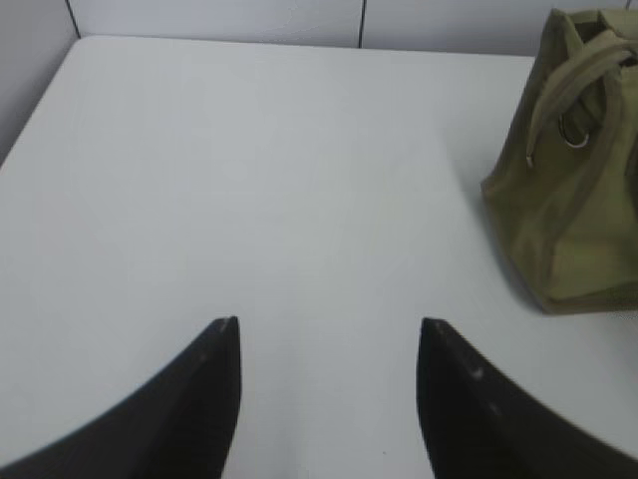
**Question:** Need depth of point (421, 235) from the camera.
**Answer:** 49.3cm.

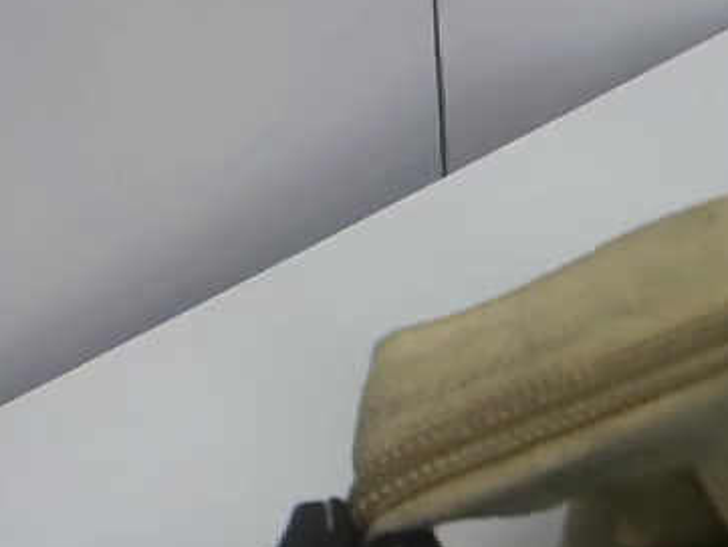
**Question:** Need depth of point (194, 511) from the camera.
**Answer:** 38.8cm.

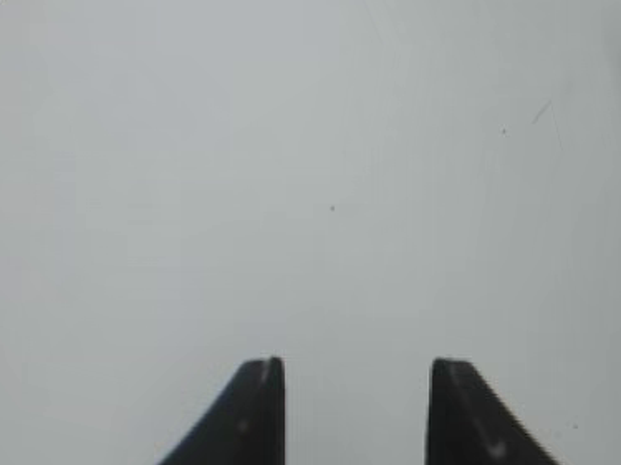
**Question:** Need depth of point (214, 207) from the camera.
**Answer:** 50.9cm.

